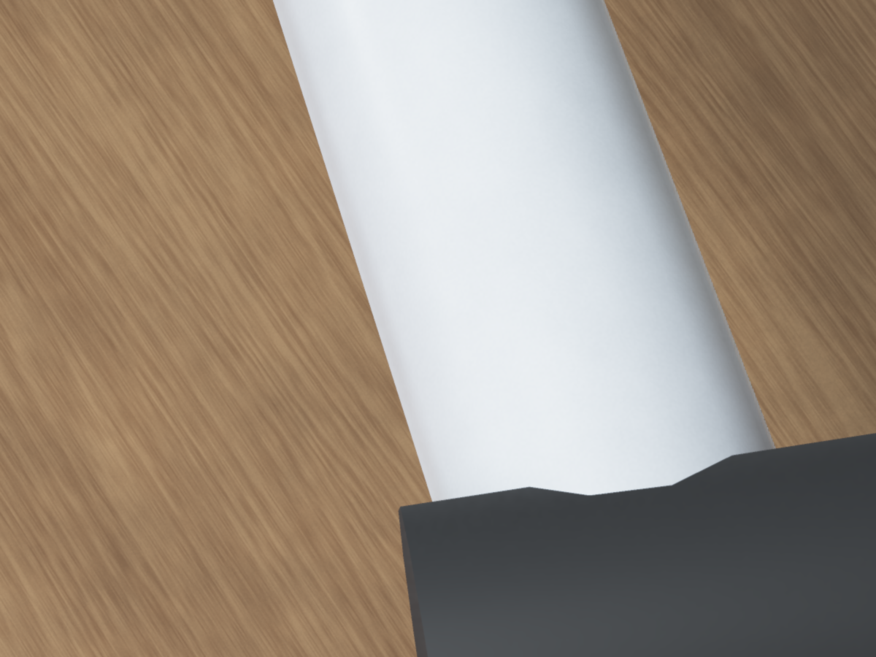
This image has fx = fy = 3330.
What's the range from the camera to point (812, 528) (cm)? Tell me briefly. Around 62 cm.
Let me know how far beyond point (523, 304) point (90, 608) sits along the viewing direction. [cm] Tell me briefly. Around 53 cm, I think.
Give the depth of point (702, 251) relative to the camera. [cm] Tell me briefly. About 123 cm from the camera.
distance camera point (236, 136)
[cm] Tell me briefly. Roughly 125 cm.
How far from the camera would you say point (56, 357) is (cm)? Answer in a sentence. I'd say 122 cm.
Calculate the distance from point (702, 251) to point (90, 608). [cm] Answer in a sentence. The distance is about 26 cm.
